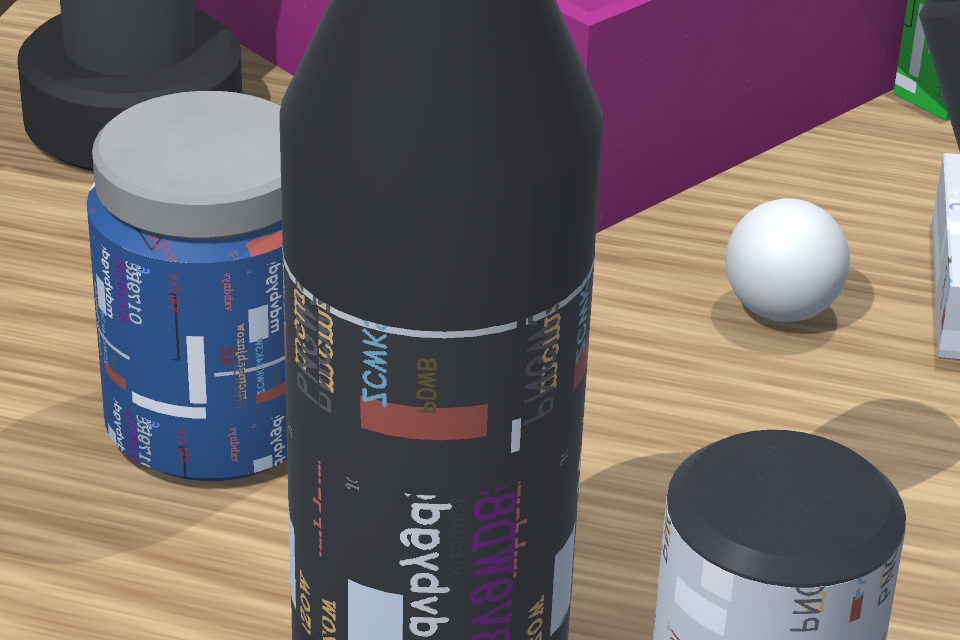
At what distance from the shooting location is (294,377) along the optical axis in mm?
558

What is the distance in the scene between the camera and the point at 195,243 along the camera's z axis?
661 millimetres

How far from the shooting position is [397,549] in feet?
1.841

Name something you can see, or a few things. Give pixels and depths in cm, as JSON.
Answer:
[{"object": "ball", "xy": [787, 260], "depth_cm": 76.8}]

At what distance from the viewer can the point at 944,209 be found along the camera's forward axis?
810 millimetres

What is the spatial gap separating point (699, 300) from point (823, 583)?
327mm

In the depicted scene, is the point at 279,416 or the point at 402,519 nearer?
the point at 402,519

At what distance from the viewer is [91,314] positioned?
78.7 cm

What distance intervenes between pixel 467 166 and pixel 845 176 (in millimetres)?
404

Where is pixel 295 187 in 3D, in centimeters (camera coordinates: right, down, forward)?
(-4.3, -3.1, 52.4)

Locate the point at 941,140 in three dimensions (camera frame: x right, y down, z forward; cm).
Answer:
(18.3, -7.1, 90.4)

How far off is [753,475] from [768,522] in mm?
16

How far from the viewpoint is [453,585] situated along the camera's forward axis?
567 millimetres

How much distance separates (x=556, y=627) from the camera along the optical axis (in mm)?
601

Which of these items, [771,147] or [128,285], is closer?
[128,285]

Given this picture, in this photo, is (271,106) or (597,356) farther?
(597,356)

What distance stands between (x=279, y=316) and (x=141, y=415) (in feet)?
0.184

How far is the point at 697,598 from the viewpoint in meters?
0.499
